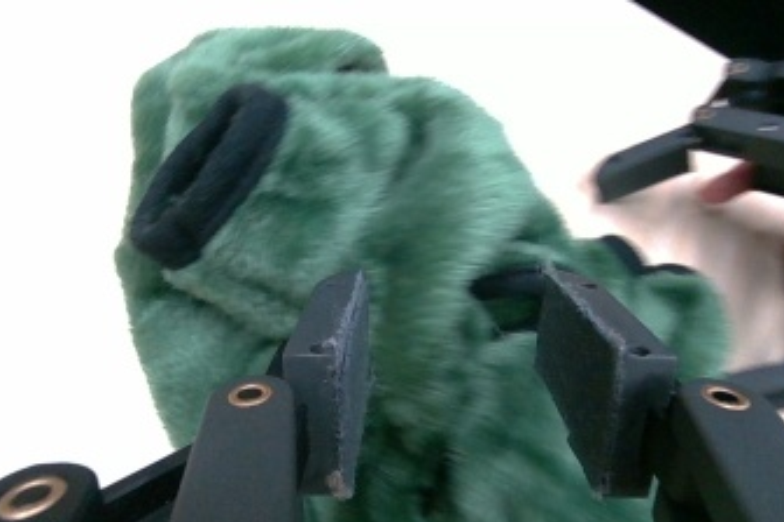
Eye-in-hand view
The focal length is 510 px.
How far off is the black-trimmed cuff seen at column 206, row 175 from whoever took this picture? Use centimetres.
11.2 cm

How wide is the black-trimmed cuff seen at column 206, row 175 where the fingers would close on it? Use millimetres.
17 mm

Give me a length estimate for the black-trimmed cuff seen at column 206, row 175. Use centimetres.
4.5 cm

